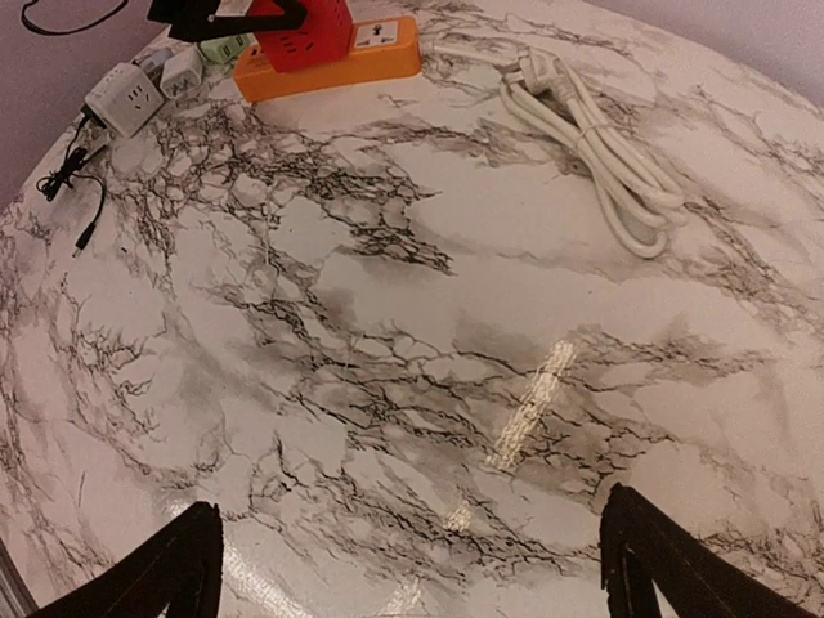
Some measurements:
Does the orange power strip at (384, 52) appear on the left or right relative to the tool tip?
left
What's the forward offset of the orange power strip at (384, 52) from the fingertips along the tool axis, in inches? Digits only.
11.6
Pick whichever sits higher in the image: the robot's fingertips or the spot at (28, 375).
the spot at (28, 375)
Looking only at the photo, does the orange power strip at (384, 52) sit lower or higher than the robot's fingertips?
higher
